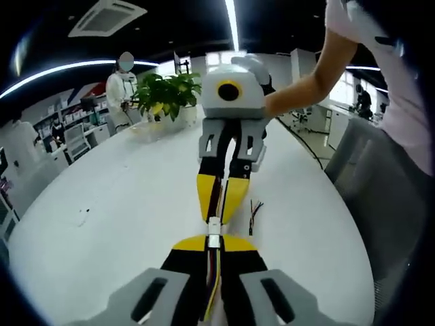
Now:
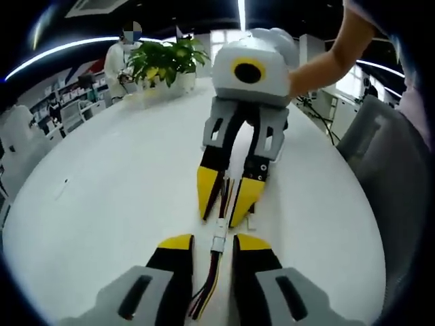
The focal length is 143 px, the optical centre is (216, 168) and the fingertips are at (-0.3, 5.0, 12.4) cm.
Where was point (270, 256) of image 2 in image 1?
[255, 258]
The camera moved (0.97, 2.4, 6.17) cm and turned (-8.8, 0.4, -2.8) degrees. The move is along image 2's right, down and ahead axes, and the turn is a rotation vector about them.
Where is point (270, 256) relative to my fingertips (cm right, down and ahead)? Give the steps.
Match in image 1: (255, 258)
Lens distortion: too large to triangulate
Depth by eye: about 7.0 cm
Right of the camera: about 3.2 cm
Down from the camera: about 5.3 cm
Offset = (right, down, depth) - fingertips = (3.2, 5.3, 7.0) - (-0.3, 5.0, 12.4) = (3.5, 0.3, -5.4) cm
Would closing now pinch that exact spot? no
